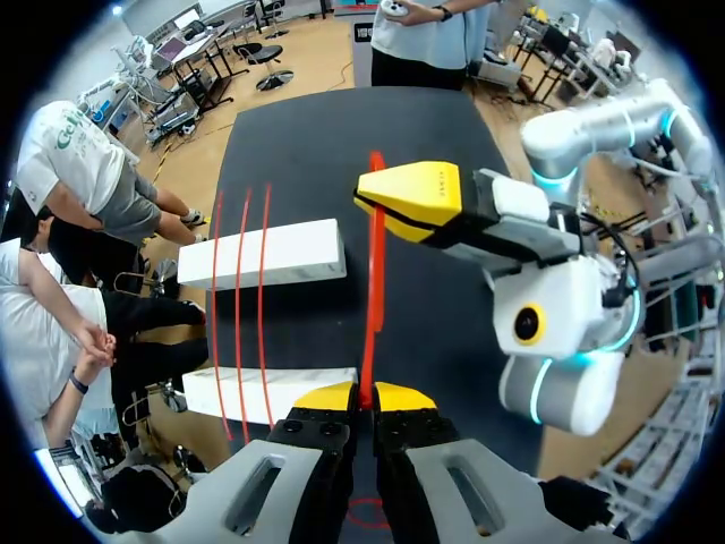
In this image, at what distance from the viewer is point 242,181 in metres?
0.46

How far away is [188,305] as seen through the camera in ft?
3.35

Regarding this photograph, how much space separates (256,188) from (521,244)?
19.74 inches

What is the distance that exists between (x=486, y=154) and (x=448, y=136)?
0.10m

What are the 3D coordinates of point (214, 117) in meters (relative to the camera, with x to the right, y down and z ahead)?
(-1.424, -1.512, 1.502)

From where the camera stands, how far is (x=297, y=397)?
0.906ft

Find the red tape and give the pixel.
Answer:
(374, 285)

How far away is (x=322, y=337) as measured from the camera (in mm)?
398

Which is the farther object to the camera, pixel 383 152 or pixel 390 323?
pixel 383 152

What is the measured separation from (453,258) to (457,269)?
2.0cm

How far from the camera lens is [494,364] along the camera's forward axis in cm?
38.3

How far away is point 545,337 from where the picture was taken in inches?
4.58

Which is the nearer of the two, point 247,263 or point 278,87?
point 247,263

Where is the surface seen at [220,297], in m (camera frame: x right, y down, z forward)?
(-0.292, 0.035, 0.411)

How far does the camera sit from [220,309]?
40.7cm

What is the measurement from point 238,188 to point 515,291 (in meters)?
0.54

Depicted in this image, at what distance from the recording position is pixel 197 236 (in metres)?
1.20

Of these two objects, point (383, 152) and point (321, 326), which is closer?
point (321, 326)
